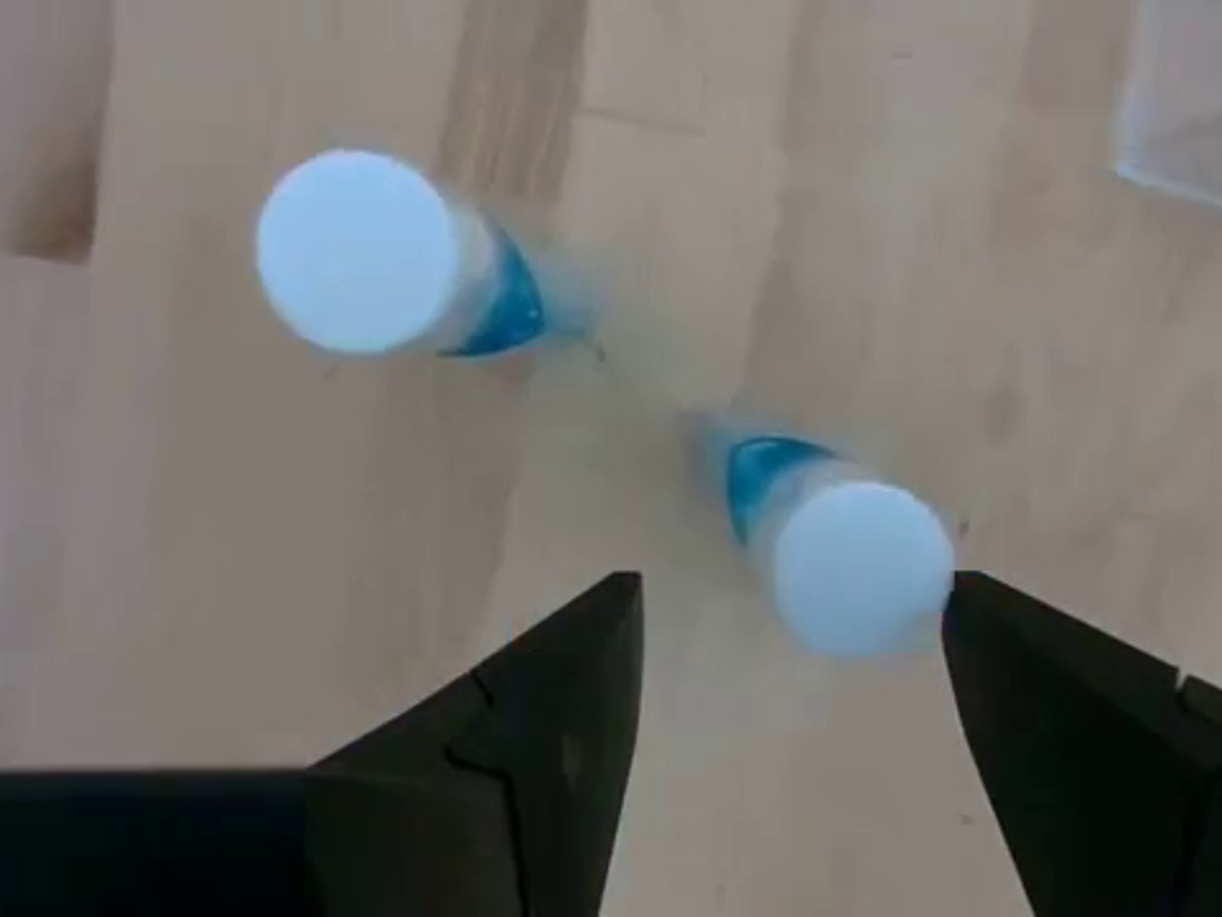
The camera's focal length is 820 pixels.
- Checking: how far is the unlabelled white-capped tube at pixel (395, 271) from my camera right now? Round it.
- 9 centimeters from the camera.
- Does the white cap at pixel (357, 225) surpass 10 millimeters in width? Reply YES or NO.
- YES
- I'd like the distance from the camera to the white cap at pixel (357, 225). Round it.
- Its depth is about 9 centimeters.
